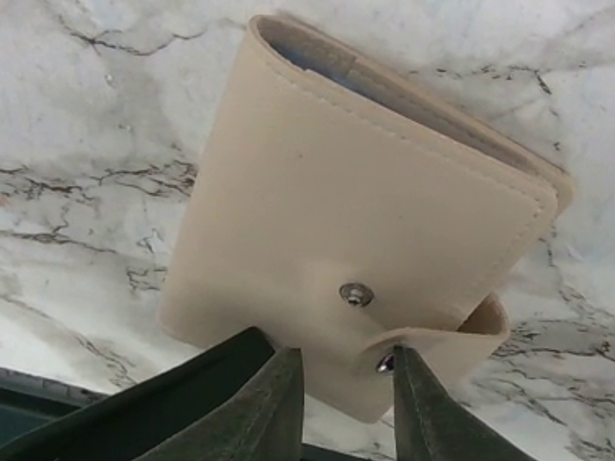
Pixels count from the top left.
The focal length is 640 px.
### Tell me how much farther the gripper must advance to line up with the tan card holder at pixel (360,216).
23 mm

